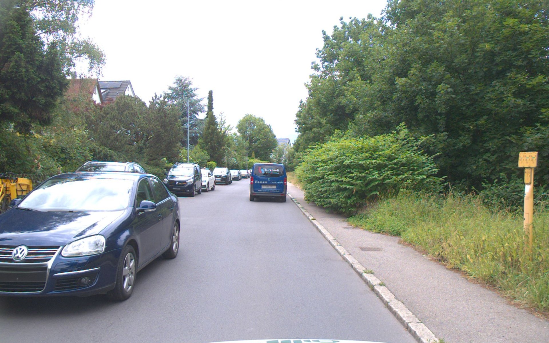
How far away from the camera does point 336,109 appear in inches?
1091

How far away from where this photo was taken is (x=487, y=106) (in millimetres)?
15674

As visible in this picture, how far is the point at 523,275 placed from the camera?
5780 mm

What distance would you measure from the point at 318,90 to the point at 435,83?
485 inches

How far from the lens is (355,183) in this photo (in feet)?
45.0

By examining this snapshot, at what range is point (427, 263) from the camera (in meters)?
7.53

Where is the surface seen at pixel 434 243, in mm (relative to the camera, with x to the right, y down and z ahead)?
(2738, 1266, 8143)

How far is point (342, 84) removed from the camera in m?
28.5

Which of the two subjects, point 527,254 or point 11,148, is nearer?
point 527,254

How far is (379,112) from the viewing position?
20.0 metres

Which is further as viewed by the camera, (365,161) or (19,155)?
(19,155)

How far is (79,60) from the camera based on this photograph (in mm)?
21586

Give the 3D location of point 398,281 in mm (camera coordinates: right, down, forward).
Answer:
(1601, 1446, 6199)

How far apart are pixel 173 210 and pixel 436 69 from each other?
1209 cm

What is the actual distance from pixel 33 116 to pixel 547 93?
17.3 meters

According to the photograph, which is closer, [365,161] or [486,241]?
[486,241]

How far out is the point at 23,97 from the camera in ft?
41.4

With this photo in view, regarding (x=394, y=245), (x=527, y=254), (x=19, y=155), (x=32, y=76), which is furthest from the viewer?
(x=19, y=155)

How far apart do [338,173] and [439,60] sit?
6.63m

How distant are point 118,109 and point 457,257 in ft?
86.4

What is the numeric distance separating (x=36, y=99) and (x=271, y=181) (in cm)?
1165

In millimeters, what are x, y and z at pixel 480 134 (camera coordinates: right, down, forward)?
(7750, -1243, 17791)

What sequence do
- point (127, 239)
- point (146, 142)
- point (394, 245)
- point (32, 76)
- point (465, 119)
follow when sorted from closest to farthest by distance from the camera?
point (127, 239)
point (394, 245)
point (32, 76)
point (465, 119)
point (146, 142)
